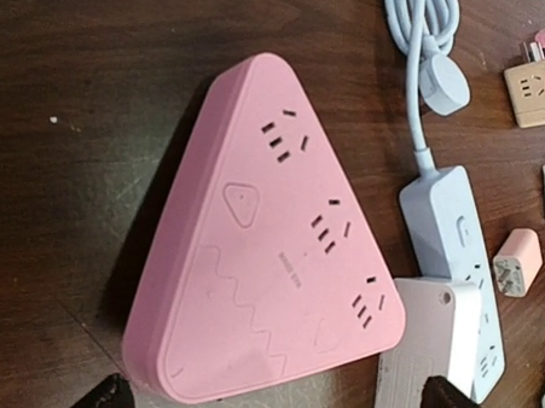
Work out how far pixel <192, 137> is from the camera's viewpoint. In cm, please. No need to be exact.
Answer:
approx. 16 cm
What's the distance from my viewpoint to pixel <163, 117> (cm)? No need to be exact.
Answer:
approx. 16 cm
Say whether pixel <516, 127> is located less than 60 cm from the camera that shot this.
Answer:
yes
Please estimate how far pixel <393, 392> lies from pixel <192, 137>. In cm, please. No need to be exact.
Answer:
approx. 18 cm
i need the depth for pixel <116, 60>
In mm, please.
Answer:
approx. 153 mm
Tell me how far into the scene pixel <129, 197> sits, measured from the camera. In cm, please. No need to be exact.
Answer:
approx. 16 cm
